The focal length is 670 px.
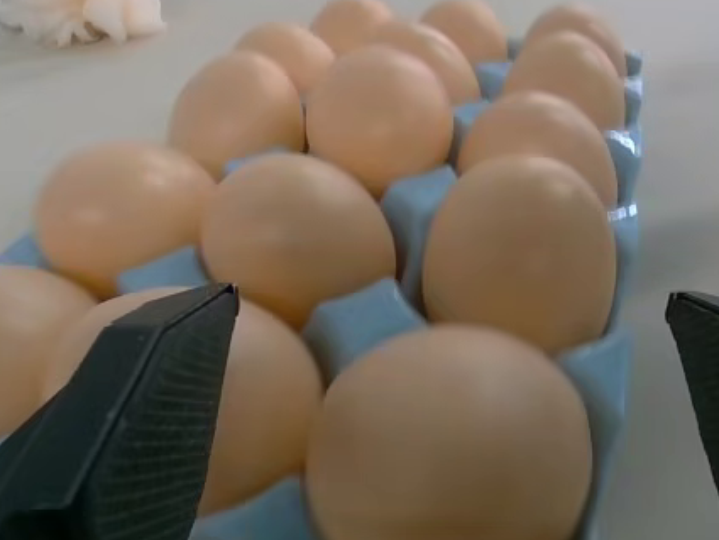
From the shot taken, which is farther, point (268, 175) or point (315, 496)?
point (268, 175)

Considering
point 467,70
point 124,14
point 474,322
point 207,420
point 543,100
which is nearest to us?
point 207,420

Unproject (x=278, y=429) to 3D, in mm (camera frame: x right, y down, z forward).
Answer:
(-13, 26, 110)

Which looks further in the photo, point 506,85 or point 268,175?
point 506,85

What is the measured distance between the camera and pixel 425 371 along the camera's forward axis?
98 millimetres

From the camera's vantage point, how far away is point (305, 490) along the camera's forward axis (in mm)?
103

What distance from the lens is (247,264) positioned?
0.465 feet

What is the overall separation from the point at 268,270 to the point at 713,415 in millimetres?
88

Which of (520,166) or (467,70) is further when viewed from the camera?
(467,70)

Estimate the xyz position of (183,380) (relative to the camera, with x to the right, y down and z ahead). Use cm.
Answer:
(-2.1, 1.3, 8.3)

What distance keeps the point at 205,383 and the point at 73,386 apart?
25 millimetres

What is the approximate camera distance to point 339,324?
13.4cm

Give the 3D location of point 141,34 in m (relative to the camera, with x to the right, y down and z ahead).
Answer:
(-0.139, -0.151, 0.435)

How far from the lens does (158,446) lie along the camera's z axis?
0.07 m

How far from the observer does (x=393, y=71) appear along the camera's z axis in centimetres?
18.3

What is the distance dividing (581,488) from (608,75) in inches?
6.10

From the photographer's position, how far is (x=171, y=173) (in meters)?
0.17

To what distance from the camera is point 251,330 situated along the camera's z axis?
117 millimetres

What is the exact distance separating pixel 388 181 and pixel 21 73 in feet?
1.01

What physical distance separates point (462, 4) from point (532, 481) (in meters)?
0.22

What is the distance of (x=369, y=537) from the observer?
9.3cm

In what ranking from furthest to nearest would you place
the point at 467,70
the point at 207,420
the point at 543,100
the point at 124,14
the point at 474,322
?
the point at 124,14 > the point at 467,70 > the point at 543,100 > the point at 474,322 > the point at 207,420

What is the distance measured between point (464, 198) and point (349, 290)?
0.103 feet
